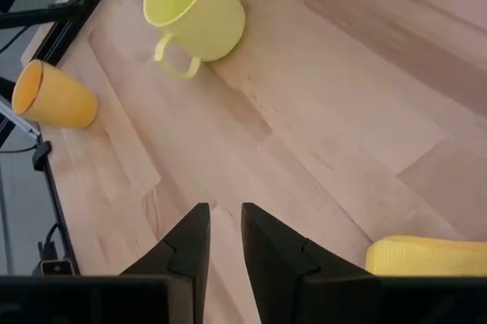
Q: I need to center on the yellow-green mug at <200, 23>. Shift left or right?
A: Left.
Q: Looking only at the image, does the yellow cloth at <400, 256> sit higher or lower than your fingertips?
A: Lower.
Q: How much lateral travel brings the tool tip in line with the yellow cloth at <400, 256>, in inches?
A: Right: 5.2 in.
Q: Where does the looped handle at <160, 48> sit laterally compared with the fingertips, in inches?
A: Left: 2.1 in.
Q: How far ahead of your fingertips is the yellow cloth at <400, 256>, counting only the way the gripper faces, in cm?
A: 7.5 cm.
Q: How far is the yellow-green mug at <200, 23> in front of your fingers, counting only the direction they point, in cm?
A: 23.0 cm.
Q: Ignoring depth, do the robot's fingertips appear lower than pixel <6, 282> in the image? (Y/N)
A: N.
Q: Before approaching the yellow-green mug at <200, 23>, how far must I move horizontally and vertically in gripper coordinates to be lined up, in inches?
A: Left: 0.4 in / up: 3.3 in.
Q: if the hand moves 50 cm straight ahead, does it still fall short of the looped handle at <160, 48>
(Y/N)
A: N.
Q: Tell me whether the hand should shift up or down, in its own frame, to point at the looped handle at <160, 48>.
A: Up.
